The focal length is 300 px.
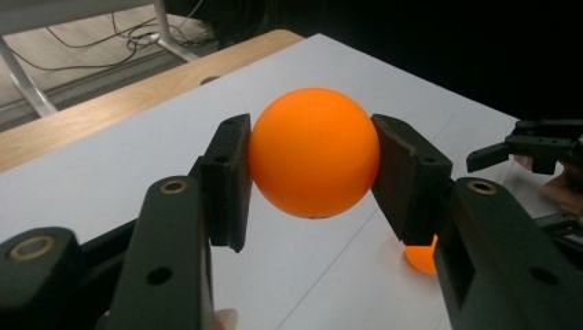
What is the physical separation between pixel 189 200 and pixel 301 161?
35 mm

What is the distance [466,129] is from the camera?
0.424 m

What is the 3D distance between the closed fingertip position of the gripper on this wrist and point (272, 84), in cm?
37.1

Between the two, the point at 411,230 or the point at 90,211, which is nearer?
the point at 411,230

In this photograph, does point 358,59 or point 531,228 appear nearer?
point 531,228

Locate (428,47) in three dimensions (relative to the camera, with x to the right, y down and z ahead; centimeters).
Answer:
(53.0, -45.6, 114.8)

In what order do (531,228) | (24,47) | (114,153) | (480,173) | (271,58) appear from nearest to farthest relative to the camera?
(531,228) → (114,153) → (480,173) → (271,58) → (24,47)

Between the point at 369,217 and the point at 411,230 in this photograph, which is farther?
the point at 369,217

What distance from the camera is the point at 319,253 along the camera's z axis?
0.267m

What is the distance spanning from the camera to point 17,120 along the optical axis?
52.95 inches

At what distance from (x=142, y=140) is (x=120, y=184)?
0.067 meters

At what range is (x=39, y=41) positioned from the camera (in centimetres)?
184.6

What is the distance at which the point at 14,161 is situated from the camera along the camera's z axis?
33.7 centimetres

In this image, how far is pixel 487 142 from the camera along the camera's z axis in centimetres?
40.7

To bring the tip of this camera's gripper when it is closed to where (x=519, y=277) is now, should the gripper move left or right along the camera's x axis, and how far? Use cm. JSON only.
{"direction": "right", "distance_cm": 3.5}

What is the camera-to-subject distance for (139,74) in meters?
1.699

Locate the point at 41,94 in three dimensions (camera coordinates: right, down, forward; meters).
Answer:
(-1.192, -0.340, 1.413)

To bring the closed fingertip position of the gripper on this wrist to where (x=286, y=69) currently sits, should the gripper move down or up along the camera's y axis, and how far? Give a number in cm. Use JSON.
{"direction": "up", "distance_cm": 15.4}

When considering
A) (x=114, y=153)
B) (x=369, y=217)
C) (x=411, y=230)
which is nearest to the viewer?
(x=411, y=230)

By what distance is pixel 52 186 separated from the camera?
291 millimetres

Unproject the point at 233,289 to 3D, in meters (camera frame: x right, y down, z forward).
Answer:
(-0.047, 0.099, 0.238)

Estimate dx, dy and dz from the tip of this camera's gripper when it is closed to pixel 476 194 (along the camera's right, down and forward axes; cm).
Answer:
(4.1, 1.2, -3.5)

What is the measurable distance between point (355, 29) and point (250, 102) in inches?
44.42

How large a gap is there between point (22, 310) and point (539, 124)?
404mm

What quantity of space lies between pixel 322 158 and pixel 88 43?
92.66 inches

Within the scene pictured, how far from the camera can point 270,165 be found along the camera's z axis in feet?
0.312

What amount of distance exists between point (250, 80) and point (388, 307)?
1.176 ft
